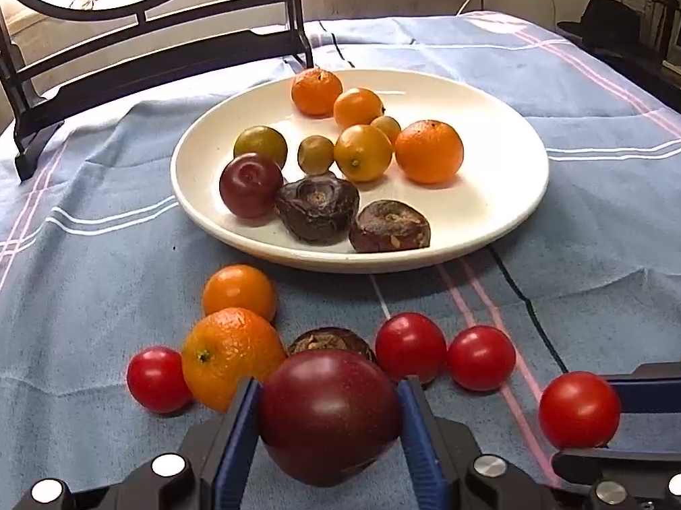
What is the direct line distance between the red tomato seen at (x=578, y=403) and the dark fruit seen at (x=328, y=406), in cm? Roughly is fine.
8 centimetres
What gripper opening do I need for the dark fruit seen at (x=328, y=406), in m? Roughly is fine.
0.04 metres
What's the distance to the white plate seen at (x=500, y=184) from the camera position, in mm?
253 millimetres
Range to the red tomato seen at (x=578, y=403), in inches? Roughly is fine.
4 inches
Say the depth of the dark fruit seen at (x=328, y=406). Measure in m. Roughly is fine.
0.10 metres
